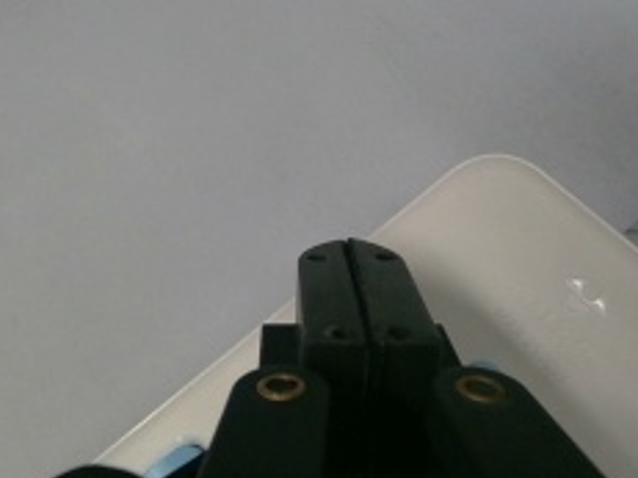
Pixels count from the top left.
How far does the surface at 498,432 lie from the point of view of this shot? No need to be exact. 0.06 metres
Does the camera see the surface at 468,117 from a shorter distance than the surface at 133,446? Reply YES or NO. NO
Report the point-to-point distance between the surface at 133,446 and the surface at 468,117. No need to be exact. 0.11 metres
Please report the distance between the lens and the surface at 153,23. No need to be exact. 0.20 metres
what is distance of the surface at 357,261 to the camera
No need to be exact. 0.10 metres
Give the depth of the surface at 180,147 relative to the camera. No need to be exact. 0.18 metres
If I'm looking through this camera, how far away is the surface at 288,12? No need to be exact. 0.19 metres
